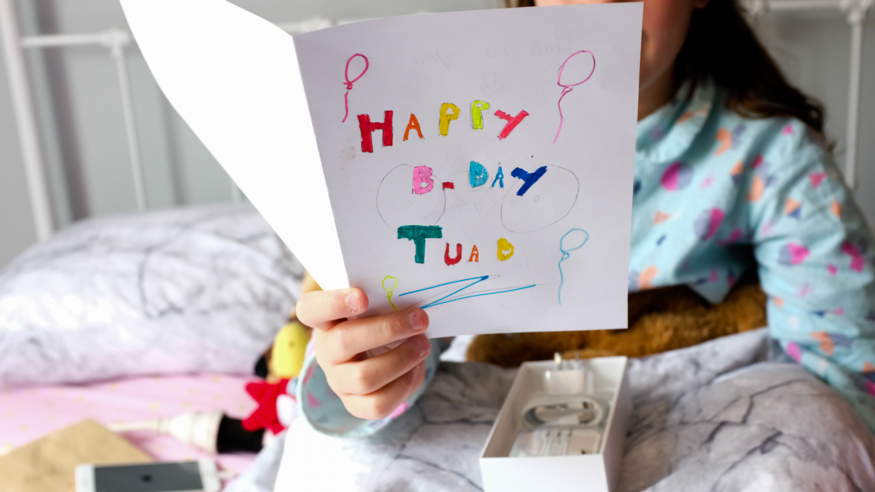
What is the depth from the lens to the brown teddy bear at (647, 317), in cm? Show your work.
Opposite edges: (465, 355), (766, 300)
True size parallel to the image plane ≈ 35.7 cm
Apparent size = sqrt((766 - 465)^2 + (355 - 300)^2) = 306 px
Focal length ≈ 790 px
Depth = focal length * true size / apparent size = 790 * 35.7 / 306 = 92.2 cm
